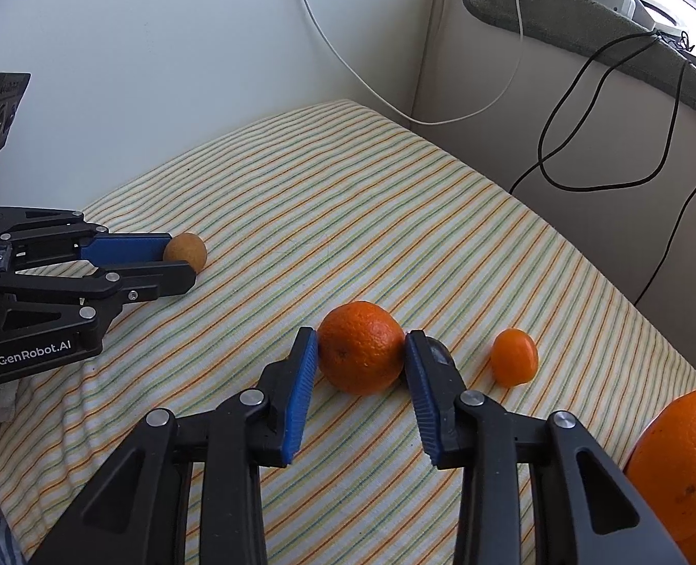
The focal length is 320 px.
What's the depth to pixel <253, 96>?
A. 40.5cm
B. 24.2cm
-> B. 24.2cm
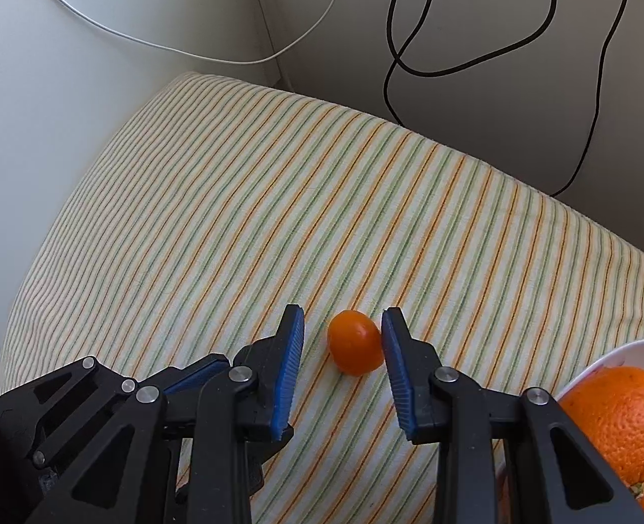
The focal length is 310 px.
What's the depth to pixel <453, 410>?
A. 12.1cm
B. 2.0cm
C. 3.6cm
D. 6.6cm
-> D. 6.6cm
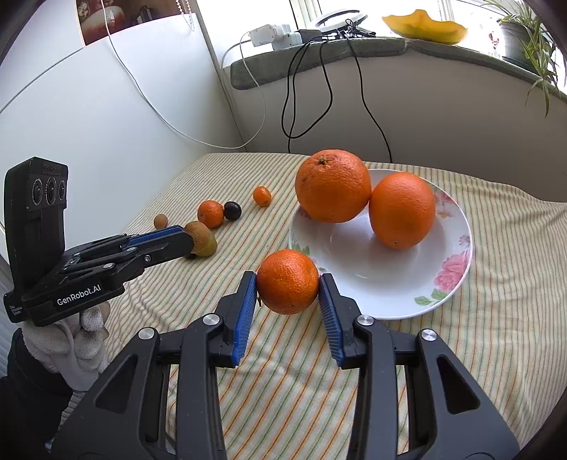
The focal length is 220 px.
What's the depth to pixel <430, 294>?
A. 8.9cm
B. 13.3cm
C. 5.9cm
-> B. 13.3cm
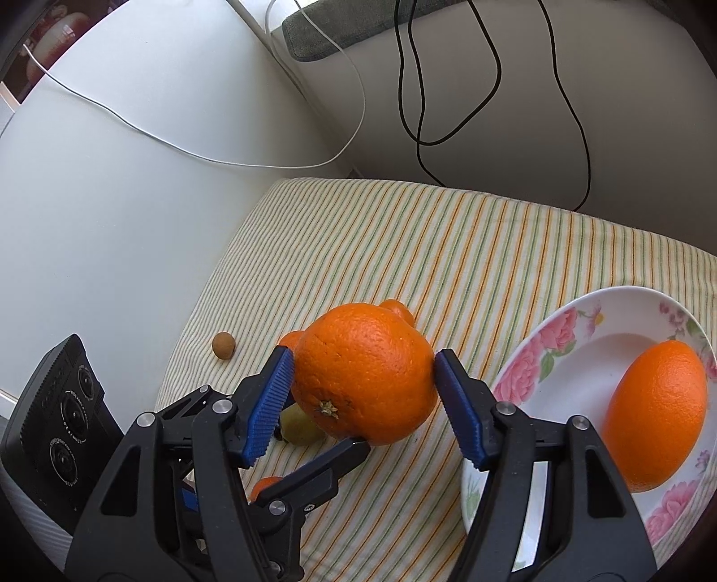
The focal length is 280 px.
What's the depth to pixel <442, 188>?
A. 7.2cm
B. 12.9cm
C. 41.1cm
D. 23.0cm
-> D. 23.0cm
